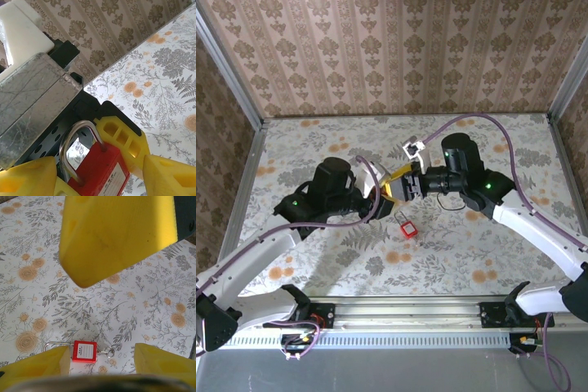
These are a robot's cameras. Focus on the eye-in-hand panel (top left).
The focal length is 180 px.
- Estimate the camera's range to the red padlock at pixel (x=103, y=179). (in centimetres) Number only.
= 11
